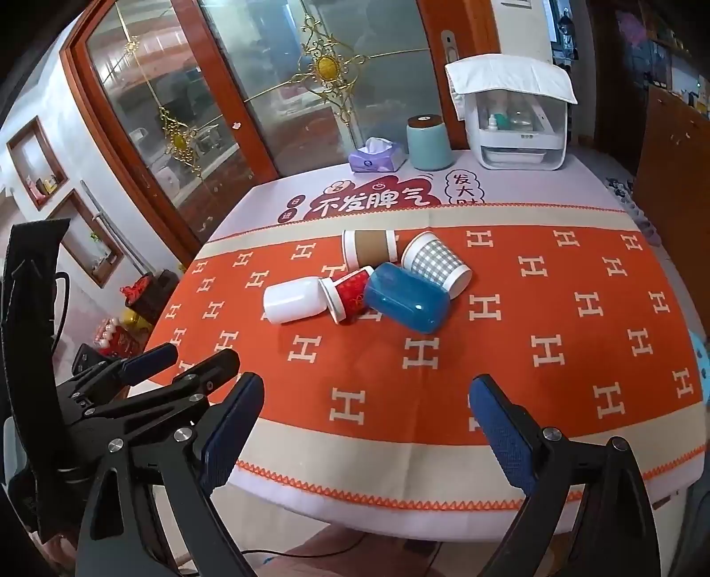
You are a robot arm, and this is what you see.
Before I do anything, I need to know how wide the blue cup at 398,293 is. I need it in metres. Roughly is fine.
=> 0.07
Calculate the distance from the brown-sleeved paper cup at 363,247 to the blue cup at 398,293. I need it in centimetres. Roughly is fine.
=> 12
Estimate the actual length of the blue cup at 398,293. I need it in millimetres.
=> 115
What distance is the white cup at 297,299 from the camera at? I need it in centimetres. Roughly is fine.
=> 41
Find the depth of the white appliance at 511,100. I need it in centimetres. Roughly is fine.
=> 44
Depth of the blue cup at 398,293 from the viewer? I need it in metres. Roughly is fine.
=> 0.36
